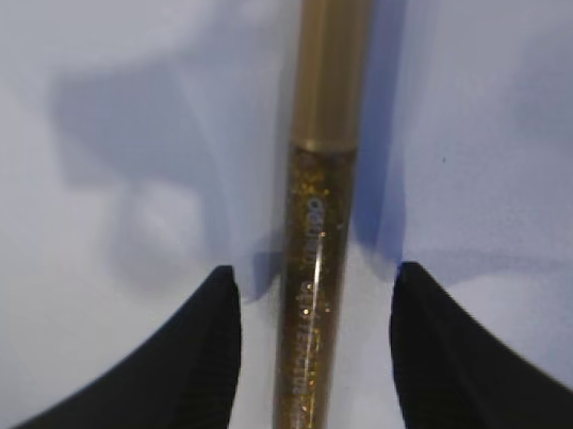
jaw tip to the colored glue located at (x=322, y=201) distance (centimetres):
2.3
